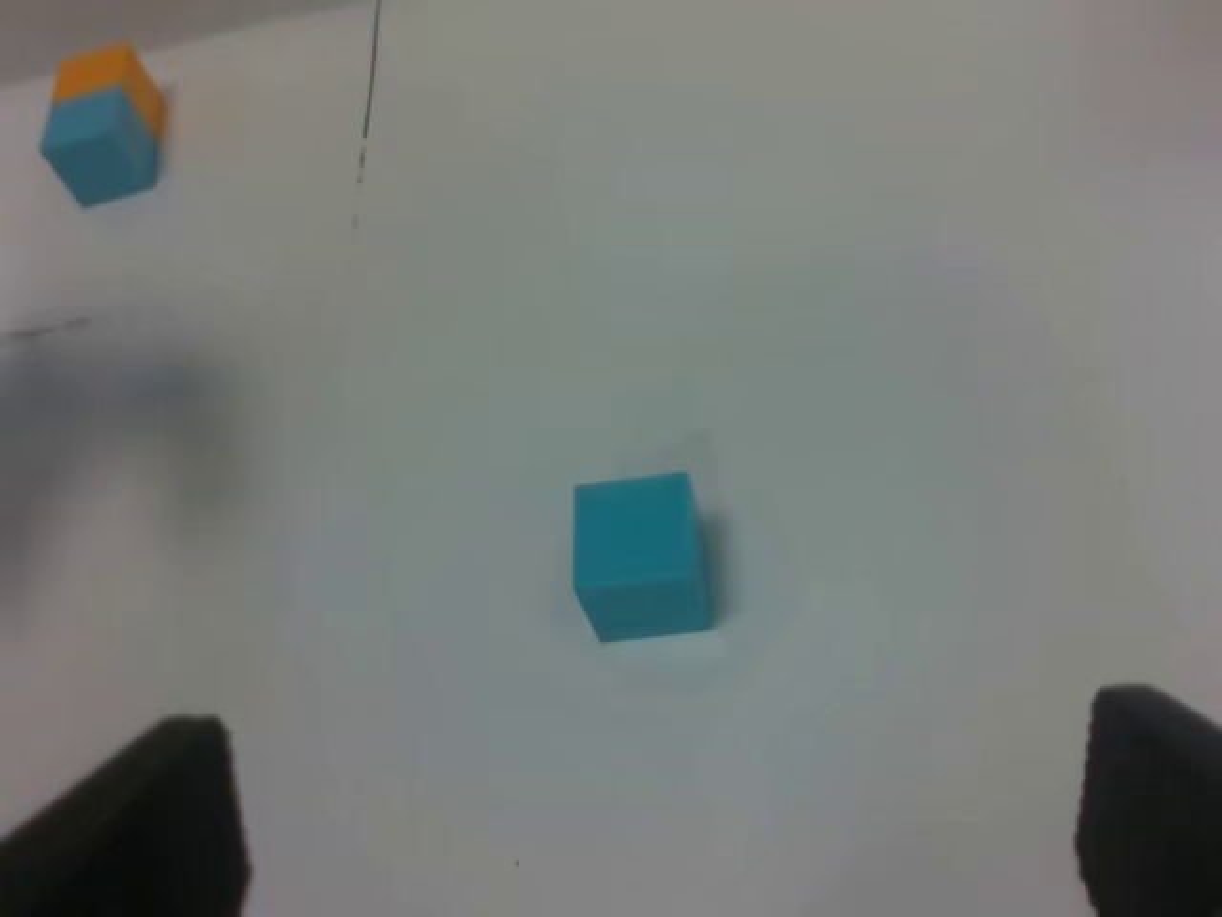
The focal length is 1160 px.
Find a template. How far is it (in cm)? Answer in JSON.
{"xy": [100, 125], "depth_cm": 58.2}
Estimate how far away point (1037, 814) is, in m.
0.343
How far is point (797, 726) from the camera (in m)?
0.373
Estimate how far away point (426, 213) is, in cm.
55.7
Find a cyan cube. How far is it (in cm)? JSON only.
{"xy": [642, 554], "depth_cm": 37.2}
